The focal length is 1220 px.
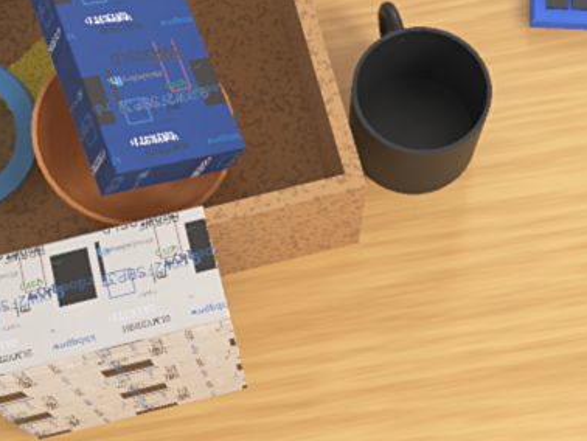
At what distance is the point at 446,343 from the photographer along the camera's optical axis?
2.741 feet

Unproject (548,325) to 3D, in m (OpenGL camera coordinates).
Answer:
(0.172, -0.070, -0.839)

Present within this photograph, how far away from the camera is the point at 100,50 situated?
0.765m

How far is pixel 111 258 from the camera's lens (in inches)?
25.10

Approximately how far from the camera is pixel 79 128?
77.0 centimetres

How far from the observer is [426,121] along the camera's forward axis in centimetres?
88.0

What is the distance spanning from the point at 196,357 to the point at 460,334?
217mm

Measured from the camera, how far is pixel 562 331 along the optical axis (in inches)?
32.97

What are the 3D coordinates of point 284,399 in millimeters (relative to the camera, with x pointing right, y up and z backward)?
(-6, -120, -825)

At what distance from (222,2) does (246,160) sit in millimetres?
129

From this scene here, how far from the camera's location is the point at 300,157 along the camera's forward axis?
874 millimetres

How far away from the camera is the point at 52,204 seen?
0.865 metres
